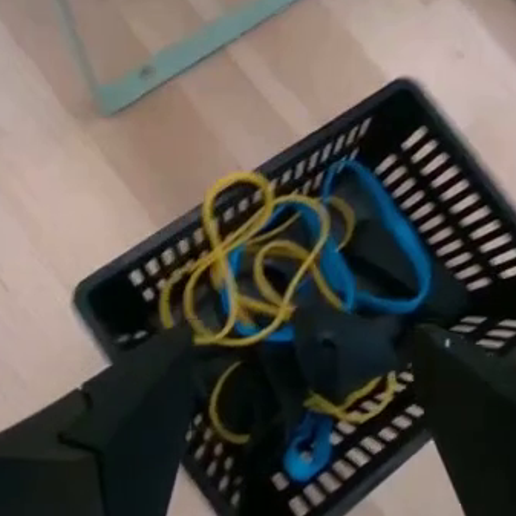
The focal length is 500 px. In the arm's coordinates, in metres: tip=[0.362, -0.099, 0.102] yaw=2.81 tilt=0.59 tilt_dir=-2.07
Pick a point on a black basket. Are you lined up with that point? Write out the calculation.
Black basket: at (392, 133)
Spot straight below the gripper: (265, 358)
Offset right in the picture ≈ 0.054 m
Offset up in the picture ≈ 0.096 m
Picture right, in the arm's axes = (cos(yaw), sin(yaw)) = (cos(2.81), sin(2.81)) = (-0.946, 0.326)
Picture up, in the arm's axes = (-sin(yaw), cos(yaw)) = (-0.326, -0.946)
Move = offset right × picture right + offset up × picture up = 0.054 × (-0.946, 0.326) + 0.096 × (-0.326, -0.946) = (-0.082, -0.073) m
Target = tip + move = (0.362, -0.099) + (-0.082, -0.073) = (0.280, -0.172) m
Distance to move = √((-0.082)² + (-0.073)²) = 0.110 m
Lined up (within 0.02 m)? 0.110 ≥ 0.02, so no
